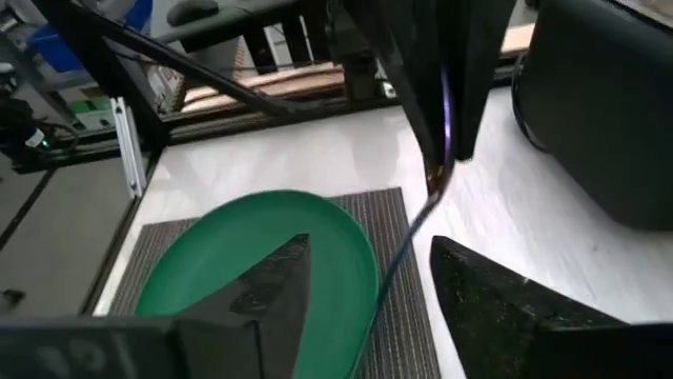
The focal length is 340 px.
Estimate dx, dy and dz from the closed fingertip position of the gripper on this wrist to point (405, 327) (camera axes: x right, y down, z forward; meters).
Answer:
(0.051, 0.111, 0.218)

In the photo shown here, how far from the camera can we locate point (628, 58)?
0.283 meters

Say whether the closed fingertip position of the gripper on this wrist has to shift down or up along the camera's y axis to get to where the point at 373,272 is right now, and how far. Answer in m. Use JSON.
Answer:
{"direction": "down", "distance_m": 0.059}

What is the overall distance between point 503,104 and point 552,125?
0.428 feet

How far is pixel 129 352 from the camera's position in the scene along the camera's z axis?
0.115 feet

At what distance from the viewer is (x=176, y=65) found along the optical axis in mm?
509

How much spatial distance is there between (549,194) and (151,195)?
0.559 m

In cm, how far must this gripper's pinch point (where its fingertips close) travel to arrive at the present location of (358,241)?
25.9

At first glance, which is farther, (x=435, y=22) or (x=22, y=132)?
(x=22, y=132)

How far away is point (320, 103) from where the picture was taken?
58.0 cm

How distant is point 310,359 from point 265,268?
0.269 metres

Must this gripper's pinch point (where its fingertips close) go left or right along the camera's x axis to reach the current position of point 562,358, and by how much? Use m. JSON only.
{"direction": "right", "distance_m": 0.023}

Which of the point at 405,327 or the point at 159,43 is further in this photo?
the point at 159,43

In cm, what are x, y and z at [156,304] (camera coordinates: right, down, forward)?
(-20.3, 12.3, 37.2)

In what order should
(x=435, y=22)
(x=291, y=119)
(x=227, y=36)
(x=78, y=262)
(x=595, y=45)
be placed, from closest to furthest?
(x=435, y=22) → (x=595, y=45) → (x=78, y=262) → (x=291, y=119) → (x=227, y=36)

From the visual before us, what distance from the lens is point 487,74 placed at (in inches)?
3.95

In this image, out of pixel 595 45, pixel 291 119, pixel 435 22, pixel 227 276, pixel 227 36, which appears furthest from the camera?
pixel 227 36

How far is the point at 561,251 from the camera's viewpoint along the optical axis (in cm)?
34.8

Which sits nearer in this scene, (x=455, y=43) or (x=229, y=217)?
(x=455, y=43)

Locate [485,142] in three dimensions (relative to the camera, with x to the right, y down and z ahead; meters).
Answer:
(0.199, -0.069, 0.470)

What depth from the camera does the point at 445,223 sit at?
0.397 meters

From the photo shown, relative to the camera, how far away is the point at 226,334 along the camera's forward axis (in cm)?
4.7

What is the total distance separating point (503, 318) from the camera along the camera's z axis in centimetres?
6.6

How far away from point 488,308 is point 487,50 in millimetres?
71

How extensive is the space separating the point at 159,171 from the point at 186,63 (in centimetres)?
18.6

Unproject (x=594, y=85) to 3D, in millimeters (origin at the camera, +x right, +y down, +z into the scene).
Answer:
(242, -102, 322)

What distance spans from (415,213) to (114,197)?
480mm
